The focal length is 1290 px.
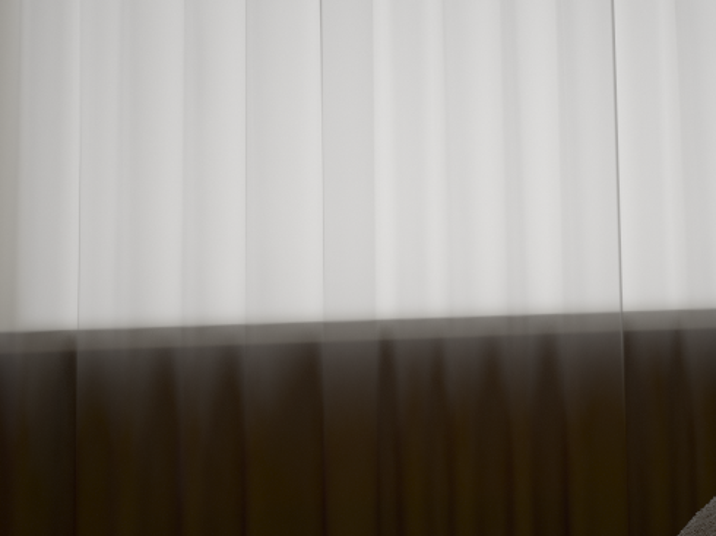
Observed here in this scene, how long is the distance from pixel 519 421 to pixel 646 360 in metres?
0.27

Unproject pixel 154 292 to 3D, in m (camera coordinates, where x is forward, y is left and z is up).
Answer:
(2.29, 0.35, -0.04)

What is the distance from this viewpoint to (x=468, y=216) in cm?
231

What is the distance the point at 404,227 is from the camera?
2306 millimetres

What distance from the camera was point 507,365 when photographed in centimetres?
231

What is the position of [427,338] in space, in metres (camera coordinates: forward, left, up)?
(2.32, -0.13, -0.12)

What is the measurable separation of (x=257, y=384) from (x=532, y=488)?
52 centimetres

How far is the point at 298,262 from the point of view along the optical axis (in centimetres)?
232

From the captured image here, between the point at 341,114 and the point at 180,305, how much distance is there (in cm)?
44

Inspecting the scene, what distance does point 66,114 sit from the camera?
2.30 meters

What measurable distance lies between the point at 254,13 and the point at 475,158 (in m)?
0.47

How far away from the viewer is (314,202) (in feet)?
7.63

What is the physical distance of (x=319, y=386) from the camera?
2316mm

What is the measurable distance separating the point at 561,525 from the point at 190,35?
109 centimetres

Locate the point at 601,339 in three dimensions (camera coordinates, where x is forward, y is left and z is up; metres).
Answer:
(2.32, -0.44, -0.13)

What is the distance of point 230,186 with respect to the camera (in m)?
2.31

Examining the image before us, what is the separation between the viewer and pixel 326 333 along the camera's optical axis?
228 centimetres

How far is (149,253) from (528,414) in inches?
28.5
